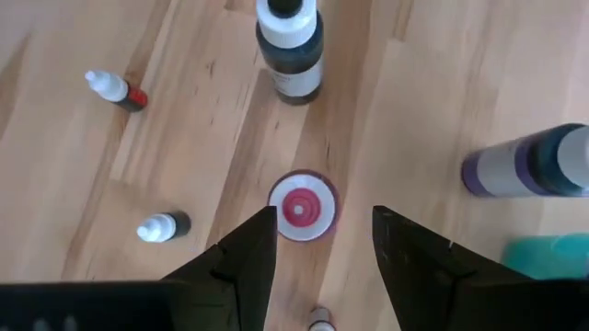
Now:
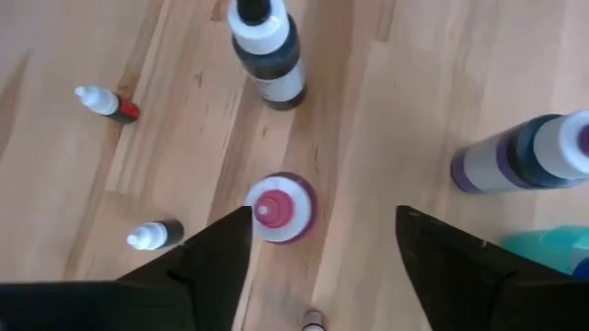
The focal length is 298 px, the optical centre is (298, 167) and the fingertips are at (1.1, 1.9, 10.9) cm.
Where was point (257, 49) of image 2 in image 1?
[283, 42]
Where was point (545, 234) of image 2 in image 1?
[556, 241]
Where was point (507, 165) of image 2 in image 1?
[526, 172]
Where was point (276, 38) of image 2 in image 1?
[304, 32]
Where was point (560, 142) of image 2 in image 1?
[586, 152]
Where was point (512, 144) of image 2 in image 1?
[533, 151]
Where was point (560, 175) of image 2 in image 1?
[581, 184]
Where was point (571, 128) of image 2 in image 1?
out of view
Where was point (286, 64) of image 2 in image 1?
[309, 60]
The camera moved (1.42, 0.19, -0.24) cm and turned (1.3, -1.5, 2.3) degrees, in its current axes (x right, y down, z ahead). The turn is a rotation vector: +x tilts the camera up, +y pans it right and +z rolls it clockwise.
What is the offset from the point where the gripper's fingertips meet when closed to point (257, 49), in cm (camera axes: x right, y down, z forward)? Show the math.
Match in image 1: (283, 42)
Lens distortion: small
Without the rotation = (283, 42) rotated by (-1.3, 1.5, -2.3) degrees = (286, 51)
Disparity in x = 286 − 257 = 29 px
Pixels from centre = 286 − 298 = -12 px
Depth = (focal length × move right − pixels from centre × move ahead) ÷ disparity = (298 × 1.42 − (-12) × (-0.24)) ÷ 29 = (423.16 − 2.88) ÷ 29 = 420.28 ÷ 29 = 14.5 cm
Right of the camera = (x − centre x) × depth ÷ focal length = (257 − 298) × 14.5 ÷ 298 = -2.0 cm
Down from the camera = (y − centre y) × depth ÷ focal length = (49 − 167) × 14.5 ÷ 298 = -5.7 cm
Offset = (right, down, depth) − fingertips = (-2.0, -5.7, 14.5) − (1.1, 1.9, 10.9) = (-3.1, -7.6, 3.6) cm
Would closing now pinch that exact spot? no
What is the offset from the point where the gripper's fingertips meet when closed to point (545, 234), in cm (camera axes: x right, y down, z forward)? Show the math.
Match in image 1: (556, 241)
Lens distortion: small
Without the rotation = (556, 241) rotated by (-1.3, 1.5, -2.3) degrees = (574, 239)
Disparity in x = 574 − 545 = 29 px
Pixels from centre = 574 − 298 = 276 px
Depth = (focal length × move right − pixels from centre × move ahead) ÷ disparity = (298 × 1.42 − 276 × (-0.24)) ÷ 29 = (423.16 − (-66.24)) ÷ 29 = 489.4 ÷ 29 = 16.9 cm
Right of the camera ≈ 14.2 cm
Down from the camera ≈ 3.9 cm
Offset = (right, down, depth) − fingertips = (14.2, 3.9, 16.9) − (1.1, 1.9, 10.9) = (13.1, 2.0, 6.0) cm
Would closing now pinch that exact spot? no
